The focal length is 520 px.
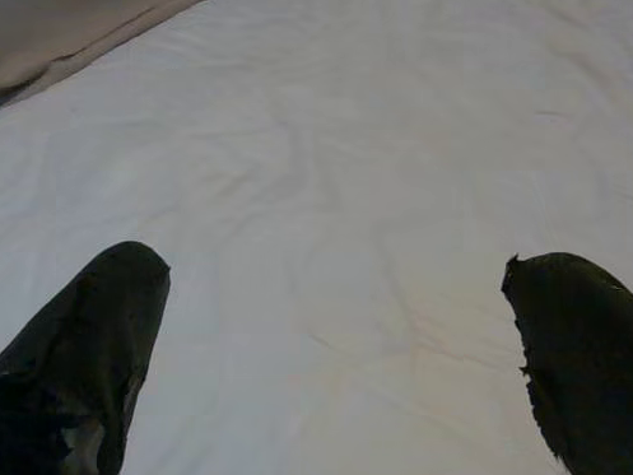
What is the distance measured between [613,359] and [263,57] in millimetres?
487

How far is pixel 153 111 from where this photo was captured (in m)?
0.446

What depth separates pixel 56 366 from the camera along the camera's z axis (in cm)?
6.4

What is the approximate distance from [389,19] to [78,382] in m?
0.574

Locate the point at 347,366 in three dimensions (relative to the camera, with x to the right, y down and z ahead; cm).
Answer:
(1.5, 6.7, 27.2)

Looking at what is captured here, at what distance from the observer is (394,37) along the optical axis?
0.538 meters

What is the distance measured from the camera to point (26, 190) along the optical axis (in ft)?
1.234

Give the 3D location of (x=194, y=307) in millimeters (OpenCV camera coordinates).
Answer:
(-71, 41, 299)

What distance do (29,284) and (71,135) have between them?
0.160 meters

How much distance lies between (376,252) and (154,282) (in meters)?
0.238

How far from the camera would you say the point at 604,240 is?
0.331m

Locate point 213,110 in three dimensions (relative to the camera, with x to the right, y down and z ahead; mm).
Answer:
(-90, -111, 446)

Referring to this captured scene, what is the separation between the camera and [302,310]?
29.6 centimetres

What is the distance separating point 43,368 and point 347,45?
51.4 centimetres

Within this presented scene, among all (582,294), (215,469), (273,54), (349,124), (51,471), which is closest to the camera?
(51,471)

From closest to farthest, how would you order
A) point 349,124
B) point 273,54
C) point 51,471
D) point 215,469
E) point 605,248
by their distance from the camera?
point 51,471, point 215,469, point 605,248, point 349,124, point 273,54

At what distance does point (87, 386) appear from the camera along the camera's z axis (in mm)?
68

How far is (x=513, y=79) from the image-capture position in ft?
1.551

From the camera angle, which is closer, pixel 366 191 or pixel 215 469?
pixel 215 469

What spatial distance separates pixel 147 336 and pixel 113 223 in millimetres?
280

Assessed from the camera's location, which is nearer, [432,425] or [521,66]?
[432,425]

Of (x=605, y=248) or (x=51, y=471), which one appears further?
(x=605, y=248)

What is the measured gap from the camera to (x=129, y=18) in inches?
22.32
